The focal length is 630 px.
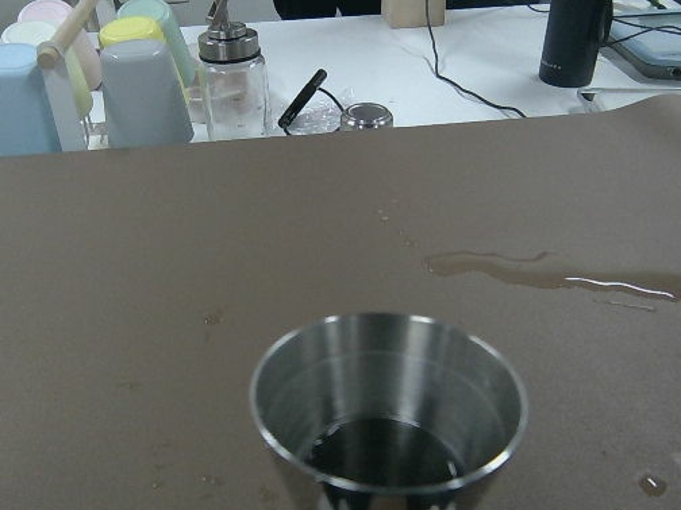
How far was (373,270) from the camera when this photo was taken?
0.362 meters

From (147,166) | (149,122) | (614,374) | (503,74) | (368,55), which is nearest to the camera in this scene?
(614,374)

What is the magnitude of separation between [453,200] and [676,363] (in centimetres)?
17.1

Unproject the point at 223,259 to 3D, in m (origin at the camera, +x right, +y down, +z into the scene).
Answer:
(-0.069, 0.003, 0.372)

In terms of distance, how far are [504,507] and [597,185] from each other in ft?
0.868

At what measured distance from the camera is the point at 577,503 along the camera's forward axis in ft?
0.805

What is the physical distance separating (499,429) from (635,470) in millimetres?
102

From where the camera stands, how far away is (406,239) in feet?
1.271

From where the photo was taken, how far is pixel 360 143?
490 millimetres

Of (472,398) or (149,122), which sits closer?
(472,398)

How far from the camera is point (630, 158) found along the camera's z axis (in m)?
0.466

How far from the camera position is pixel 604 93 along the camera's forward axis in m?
0.740

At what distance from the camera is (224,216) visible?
40.9cm

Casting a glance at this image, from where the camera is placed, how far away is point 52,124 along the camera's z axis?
0.513 m

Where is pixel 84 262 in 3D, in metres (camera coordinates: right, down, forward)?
(-0.153, 0.004, 0.372)

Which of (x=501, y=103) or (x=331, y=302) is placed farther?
(x=501, y=103)

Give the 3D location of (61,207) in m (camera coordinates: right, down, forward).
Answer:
(-0.189, -0.032, 0.420)

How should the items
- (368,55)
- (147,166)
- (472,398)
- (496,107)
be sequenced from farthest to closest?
(368,55) > (496,107) > (147,166) > (472,398)

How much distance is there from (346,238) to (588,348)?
0.151 m

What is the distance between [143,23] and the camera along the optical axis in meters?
0.561

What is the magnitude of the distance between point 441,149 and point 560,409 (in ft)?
0.822

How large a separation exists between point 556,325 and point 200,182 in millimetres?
257

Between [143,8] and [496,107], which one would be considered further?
[496,107]
